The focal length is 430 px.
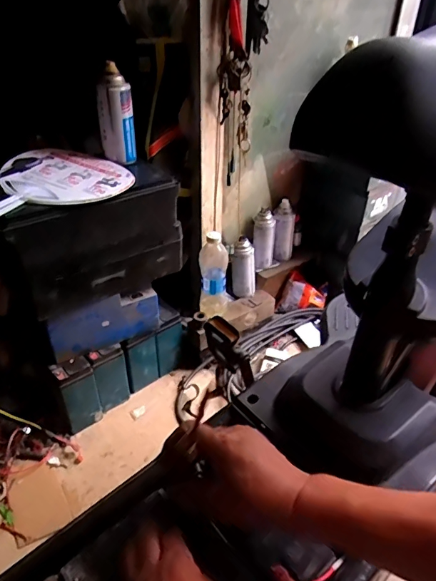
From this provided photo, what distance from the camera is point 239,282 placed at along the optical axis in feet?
3.727

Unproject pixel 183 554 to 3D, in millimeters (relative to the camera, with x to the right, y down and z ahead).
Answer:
(-31, 239, 392)

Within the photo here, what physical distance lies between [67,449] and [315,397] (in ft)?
1.982

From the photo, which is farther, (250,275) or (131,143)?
(250,275)

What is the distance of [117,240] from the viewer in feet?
2.706

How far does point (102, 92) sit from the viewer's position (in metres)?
0.775

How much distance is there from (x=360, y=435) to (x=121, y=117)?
67.7cm

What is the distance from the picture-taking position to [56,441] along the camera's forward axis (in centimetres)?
92.3

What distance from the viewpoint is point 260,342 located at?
115.9 centimetres

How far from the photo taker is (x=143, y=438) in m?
0.935

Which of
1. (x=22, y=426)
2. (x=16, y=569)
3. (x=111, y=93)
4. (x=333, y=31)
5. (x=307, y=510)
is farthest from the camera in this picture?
(x=333, y=31)

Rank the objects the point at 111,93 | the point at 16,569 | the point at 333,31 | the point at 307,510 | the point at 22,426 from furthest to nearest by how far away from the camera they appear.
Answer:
the point at 333,31 > the point at 22,426 > the point at 111,93 > the point at 16,569 > the point at 307,510

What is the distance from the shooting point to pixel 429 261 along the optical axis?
1.490 feet

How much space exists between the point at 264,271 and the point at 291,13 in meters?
0.595

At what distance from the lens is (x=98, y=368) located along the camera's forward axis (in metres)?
0.942

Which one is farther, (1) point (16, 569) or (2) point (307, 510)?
(1) point (16, 569)

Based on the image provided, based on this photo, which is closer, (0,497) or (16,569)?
(16,569)

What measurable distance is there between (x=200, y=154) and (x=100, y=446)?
655mm

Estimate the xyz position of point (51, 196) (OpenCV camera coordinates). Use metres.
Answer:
(-0.276, -0.156, 0.712)

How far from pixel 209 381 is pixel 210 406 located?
5.8 cm

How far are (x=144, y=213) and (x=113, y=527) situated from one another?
0.540m

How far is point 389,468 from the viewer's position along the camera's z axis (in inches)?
18.67

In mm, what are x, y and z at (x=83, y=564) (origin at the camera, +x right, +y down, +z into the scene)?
(-140, 285, 449)
